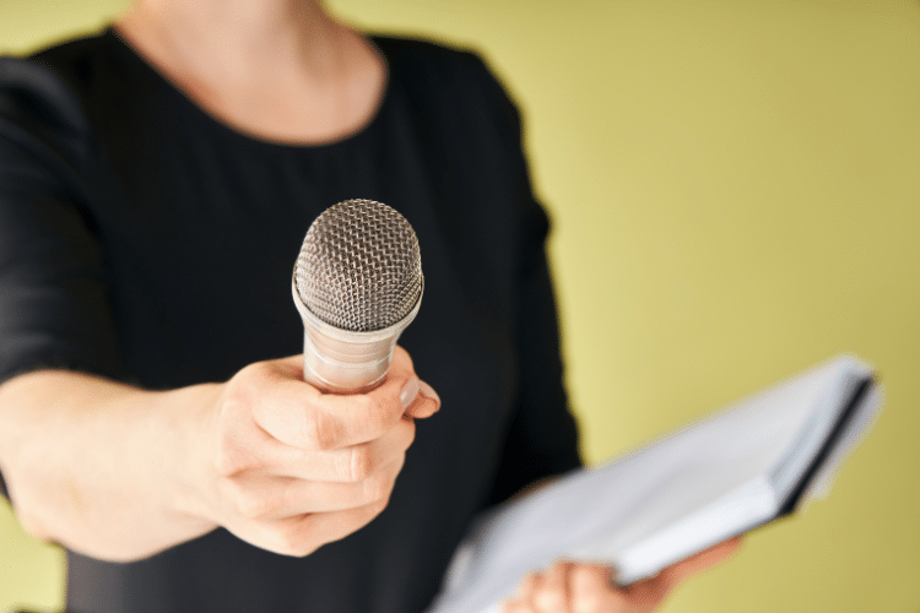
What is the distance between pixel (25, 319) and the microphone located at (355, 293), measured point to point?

approximately 0.221 metres

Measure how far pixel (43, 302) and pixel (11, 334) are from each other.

approximately 0.024 metres

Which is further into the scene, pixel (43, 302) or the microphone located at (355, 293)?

pixel (43, 302)

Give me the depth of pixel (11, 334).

approximately 0.398 metres

